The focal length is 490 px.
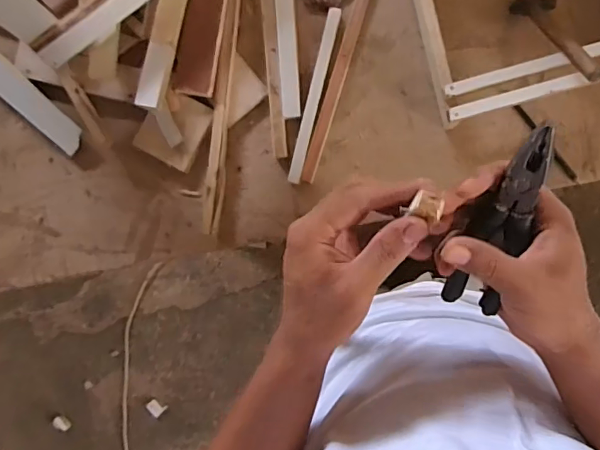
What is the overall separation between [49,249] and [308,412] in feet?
1.84

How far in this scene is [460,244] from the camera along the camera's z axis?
11.41 inches

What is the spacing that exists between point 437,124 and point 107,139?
0.47 metres

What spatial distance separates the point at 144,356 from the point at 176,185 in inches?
40.36

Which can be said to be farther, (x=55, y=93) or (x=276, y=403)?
(x=55, y=93)

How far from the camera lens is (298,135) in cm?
70.6

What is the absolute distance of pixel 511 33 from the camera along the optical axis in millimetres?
665

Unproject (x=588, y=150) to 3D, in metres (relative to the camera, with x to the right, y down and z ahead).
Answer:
(0.391, -0.101, 0.624)

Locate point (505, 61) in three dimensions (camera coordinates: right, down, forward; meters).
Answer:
(0.289, -0.230, 0.662)

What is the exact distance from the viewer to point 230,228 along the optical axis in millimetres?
732

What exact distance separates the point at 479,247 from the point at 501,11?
20.47 inches

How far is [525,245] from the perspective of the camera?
0.31 m

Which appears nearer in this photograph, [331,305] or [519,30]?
[331,305]

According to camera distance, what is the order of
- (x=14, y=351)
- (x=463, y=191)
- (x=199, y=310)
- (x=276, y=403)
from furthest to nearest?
1. (x=14, y=351)
2. (x=199, y=310)
3. (x=276, y=403)
4. (x=463, y=191)

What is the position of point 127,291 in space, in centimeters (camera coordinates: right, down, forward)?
(-53.7, 21.3, 160.4)

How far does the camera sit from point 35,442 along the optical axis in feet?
5.60

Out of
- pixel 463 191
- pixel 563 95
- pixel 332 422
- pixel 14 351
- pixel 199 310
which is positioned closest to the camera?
pixel 463 191

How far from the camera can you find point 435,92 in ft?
2.22

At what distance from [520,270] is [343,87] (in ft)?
1.56

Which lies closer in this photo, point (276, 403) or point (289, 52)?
point (276, 403)

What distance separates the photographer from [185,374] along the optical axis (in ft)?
5.22

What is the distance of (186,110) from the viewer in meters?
0.72

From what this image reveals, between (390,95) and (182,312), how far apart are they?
109.5cm
